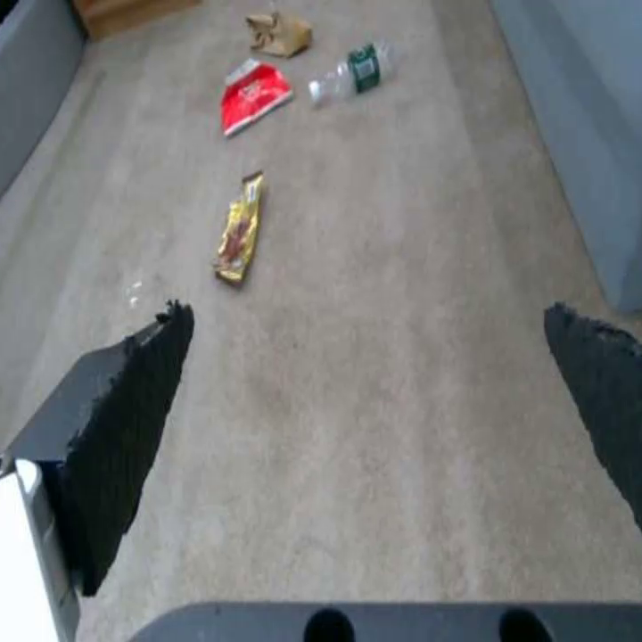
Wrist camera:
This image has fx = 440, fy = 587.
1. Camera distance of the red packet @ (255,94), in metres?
I'd estimate 0.954 metres.
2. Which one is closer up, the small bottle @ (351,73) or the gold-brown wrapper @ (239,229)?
Pretty sure it's the gold-brown wrapper.
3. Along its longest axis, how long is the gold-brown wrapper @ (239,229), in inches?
It comes to about 7.7 inches.
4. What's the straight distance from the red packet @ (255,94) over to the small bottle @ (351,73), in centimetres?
Looks like 21.9 centimetres.
